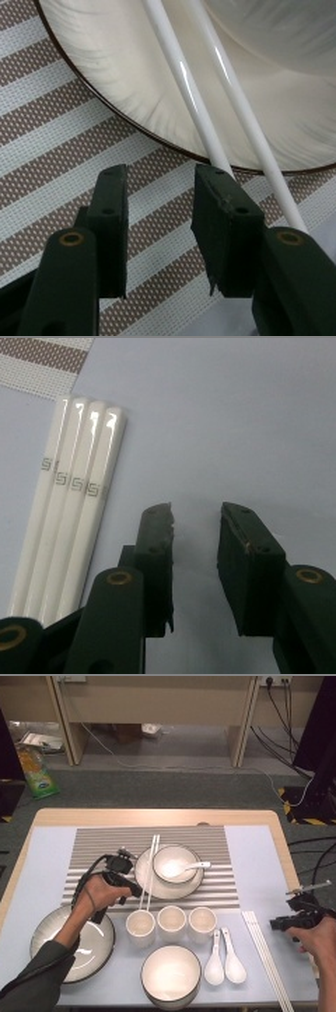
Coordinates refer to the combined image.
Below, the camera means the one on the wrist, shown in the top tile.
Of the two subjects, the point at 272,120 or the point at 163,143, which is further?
the point at 272,120

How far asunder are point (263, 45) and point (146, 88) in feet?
0.158

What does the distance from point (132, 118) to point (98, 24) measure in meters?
0.053

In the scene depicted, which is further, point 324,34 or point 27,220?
point 27,220

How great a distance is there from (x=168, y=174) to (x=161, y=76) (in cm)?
4.4

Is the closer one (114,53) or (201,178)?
(201,178)

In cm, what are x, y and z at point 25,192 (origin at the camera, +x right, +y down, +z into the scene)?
(-5.8, 1.0, 11.9)

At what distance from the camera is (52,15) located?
10.4 cm

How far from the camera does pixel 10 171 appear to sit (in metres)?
0.118

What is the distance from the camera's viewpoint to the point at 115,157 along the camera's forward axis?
0.131 meters

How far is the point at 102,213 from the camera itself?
2.79 inches

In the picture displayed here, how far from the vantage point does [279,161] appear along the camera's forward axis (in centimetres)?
12.3

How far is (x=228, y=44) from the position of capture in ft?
0.485

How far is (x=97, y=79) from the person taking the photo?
4.29 inches

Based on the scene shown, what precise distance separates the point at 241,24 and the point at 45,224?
103 millimetres

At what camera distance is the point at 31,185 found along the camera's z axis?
0.120 meters

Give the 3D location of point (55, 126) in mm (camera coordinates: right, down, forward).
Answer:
(-48, -18, 125)
